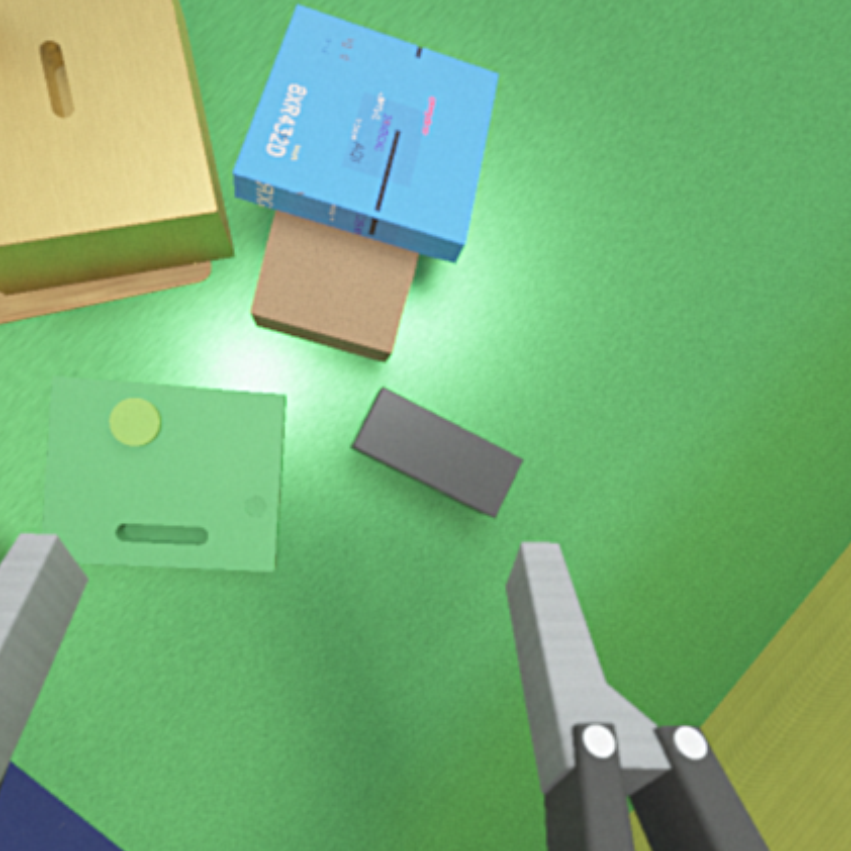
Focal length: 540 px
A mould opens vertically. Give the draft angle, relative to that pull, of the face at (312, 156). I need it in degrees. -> 73°
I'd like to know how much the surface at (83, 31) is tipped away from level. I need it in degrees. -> 0°
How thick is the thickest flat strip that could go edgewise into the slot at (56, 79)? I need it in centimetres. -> 1.2 centimetres
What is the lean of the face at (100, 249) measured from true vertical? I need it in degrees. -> 0°
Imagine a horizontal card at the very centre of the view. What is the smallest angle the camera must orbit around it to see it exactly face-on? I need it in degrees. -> 12°
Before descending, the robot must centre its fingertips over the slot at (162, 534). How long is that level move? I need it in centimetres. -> 10.0 centimetres
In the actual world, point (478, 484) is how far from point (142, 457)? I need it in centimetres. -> 22.4 centimetres
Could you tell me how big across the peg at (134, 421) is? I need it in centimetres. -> 3.1 centimetres
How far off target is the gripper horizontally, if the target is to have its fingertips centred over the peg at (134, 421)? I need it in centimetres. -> 12.3 centimetres
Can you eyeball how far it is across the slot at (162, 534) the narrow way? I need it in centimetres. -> 1.2 centimetres
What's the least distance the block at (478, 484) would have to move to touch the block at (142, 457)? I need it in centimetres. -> 4.7 centimetres
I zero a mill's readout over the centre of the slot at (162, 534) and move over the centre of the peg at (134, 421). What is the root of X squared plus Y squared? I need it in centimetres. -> 7.6 centimetres
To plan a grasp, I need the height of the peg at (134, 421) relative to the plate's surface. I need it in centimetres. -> 0.6 centimetres
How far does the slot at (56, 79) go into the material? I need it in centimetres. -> 1.9 centimetres
